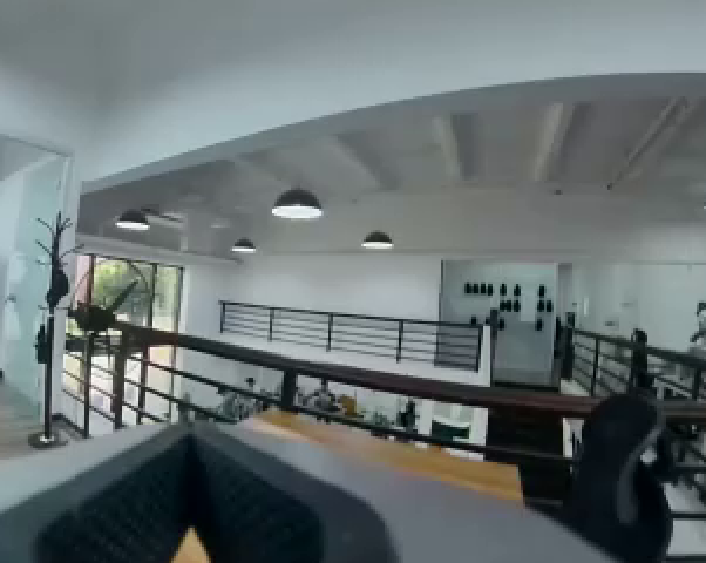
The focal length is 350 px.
The picture puts the spot at pixel (444, 390) at a depth of 149 cm.
The depth of the spot at pixel (43, 59) is 176 cm.
As the crow flies, the spot at pixel (158, 55) to the spot at pixel (343, 437) is 287 cm.
